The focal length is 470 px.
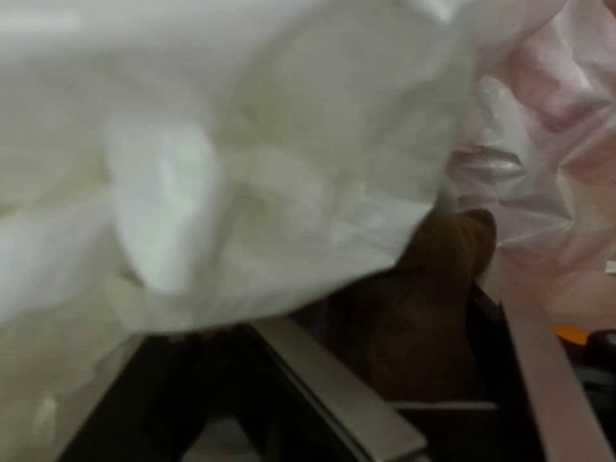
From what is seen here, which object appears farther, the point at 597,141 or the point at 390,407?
the point at 597,141

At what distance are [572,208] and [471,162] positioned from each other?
46 millimetres

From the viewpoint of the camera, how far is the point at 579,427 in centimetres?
8.0

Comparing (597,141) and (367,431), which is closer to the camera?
(367,431)

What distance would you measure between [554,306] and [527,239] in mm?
38

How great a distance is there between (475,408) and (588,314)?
0.153m

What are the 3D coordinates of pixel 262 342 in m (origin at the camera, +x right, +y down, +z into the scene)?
(-0.010, 0.025, 0.106)

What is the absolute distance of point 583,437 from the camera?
0.252 ft

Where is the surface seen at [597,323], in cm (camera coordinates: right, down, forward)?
(13.0, 4.2, 22.0)

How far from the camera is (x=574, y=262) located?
0.208m

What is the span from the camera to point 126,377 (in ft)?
0.310

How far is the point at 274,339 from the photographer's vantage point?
0.348 feet

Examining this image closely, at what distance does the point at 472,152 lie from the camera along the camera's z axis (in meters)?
0.191

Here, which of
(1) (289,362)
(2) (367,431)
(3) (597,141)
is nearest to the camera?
(2) (367,431)

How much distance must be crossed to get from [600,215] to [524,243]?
1.31 inches

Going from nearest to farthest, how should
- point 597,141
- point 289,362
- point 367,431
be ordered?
point 367,431, point 289,362, point 597,141

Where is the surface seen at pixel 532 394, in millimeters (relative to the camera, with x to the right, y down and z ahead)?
(43, 32, 93)

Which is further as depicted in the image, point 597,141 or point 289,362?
point 597,141

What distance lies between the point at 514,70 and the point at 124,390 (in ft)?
0.577

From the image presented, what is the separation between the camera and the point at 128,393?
0.294ft

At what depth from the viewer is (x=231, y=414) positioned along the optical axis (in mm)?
114

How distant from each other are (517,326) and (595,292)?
110mm

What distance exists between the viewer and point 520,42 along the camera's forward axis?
0.586 ft
